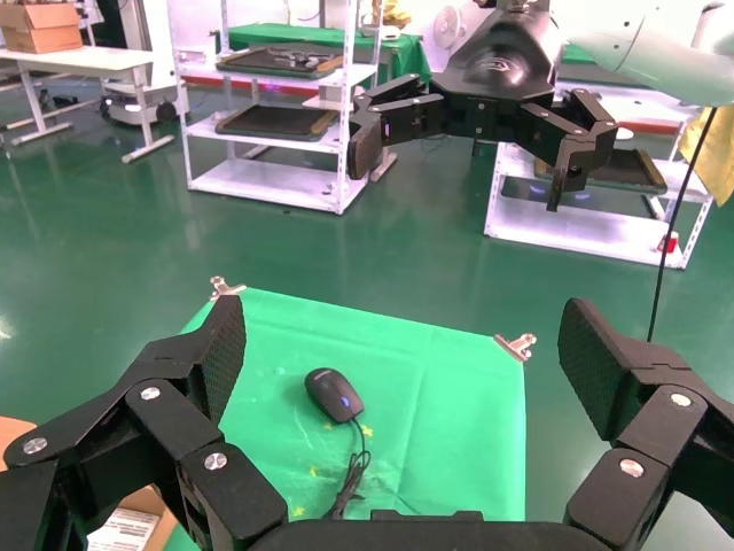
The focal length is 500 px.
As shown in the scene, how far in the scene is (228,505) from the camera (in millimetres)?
78

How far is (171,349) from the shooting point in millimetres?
126

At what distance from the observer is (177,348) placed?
126 millimetres

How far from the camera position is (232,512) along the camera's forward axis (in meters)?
0.077

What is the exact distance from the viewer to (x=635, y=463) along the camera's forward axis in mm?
85

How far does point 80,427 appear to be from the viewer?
97mm

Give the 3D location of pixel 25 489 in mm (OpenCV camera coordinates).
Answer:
(-56, 35, 82)

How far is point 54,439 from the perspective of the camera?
9.4cm

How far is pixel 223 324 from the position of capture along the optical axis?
0.139 meters
